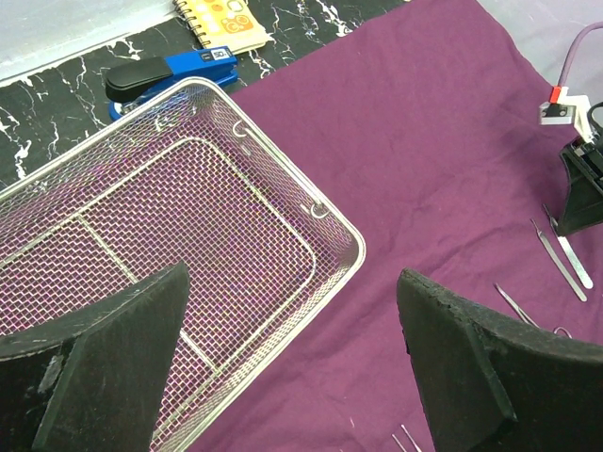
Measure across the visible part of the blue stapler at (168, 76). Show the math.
Real span ≈ 14.4 cm
Edges: (107, 95), (234, 56)
Span in the image = √((234 - 107)² + (95 - 56)²) = 133 px
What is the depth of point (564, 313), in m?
0.466
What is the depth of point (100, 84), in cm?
40.8
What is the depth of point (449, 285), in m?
0.437
